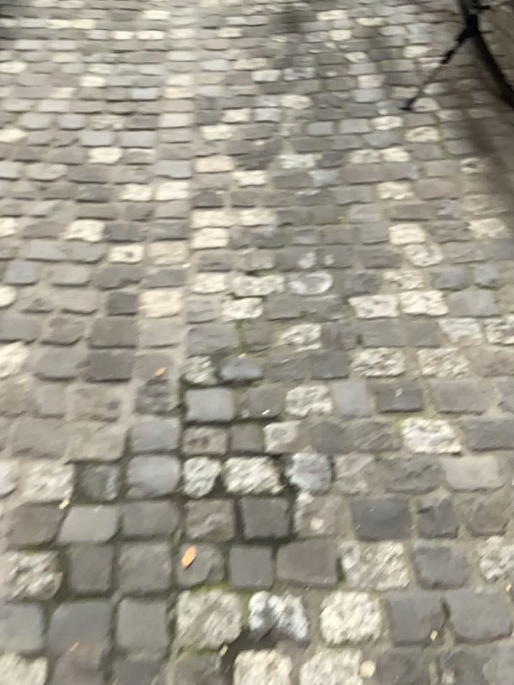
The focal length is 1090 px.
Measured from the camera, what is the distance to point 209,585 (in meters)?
1.82

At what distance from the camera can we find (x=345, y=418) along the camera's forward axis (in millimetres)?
2131

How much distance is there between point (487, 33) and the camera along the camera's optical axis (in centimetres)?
315

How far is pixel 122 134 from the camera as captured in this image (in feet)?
10.3

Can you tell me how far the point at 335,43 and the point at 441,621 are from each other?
242 cm

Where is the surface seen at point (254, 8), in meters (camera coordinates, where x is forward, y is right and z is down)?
(4.00, 0.00, -1.26)

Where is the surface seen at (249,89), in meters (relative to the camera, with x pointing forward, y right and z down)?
(3.41, -0.02, -0.80)

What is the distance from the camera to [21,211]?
277 centimetres

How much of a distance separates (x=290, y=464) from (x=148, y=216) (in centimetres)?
97

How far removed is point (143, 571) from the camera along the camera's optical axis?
72.5 inches

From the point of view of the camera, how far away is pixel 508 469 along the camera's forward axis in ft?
6.59

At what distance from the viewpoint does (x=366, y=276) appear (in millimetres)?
2515

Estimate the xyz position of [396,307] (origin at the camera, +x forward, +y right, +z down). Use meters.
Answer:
(2.41, 0.30, -0.08)

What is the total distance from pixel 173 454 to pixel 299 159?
1.21 meters

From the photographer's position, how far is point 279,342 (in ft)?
7.65
